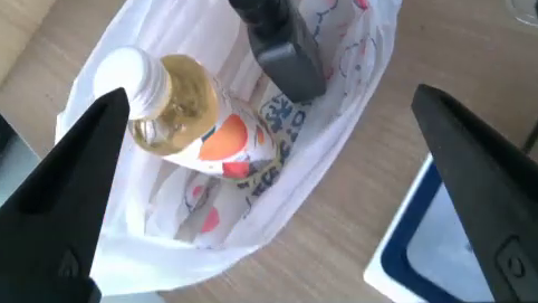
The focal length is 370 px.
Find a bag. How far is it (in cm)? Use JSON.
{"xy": [151, 243], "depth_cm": 30.4}
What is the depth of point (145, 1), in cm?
28.7
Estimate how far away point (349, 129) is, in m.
0.276
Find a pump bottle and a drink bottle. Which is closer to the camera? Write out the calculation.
Pump bottle: pixel (272, 36), depth ≈ 26.3 cm
Drink bottle: pixel (184, 120), depth ≈ 22.0 cm
Compare the depths: 22.0 < 26.3
Answer: drink bottle
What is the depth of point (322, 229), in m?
0.306
